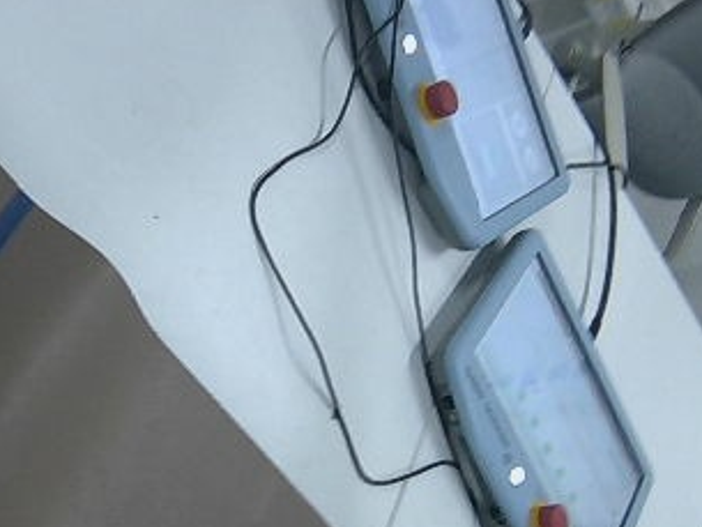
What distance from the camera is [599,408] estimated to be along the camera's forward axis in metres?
1.031

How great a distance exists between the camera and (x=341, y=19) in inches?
34.72

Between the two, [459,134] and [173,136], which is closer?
[173,136]

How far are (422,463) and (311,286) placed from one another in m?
0.175

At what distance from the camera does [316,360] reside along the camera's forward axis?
765mm

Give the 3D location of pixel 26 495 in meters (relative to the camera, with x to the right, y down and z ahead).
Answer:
(-0.134, 0.096, 0.426)

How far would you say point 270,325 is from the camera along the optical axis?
28.92 inches

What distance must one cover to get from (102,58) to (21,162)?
102 millimetres

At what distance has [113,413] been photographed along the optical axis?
1.549 feet

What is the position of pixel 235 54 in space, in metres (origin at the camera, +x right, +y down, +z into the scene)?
(-0.081, -0.147, 0.765)

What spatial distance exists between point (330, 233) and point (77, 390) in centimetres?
37.3

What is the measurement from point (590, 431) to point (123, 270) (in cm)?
53.6

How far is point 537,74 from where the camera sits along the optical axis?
3.664 ft

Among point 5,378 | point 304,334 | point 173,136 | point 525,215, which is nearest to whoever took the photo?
point 5,378

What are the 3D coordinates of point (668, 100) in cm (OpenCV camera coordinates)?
(49.8, -25.5, 180.8)

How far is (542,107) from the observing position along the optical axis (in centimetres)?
105.2

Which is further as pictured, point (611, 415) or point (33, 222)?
point (611, 415)

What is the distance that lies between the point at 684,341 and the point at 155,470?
960 mm

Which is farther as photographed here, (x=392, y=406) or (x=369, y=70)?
(x=369, y=70)

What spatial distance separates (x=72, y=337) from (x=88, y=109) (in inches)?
8.72

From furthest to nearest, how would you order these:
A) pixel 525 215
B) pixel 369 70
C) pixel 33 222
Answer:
pixel 525 215 → pixel 369 70 → pixel 33 222

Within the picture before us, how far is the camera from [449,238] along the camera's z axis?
0.926 m

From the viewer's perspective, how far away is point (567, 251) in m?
1.114
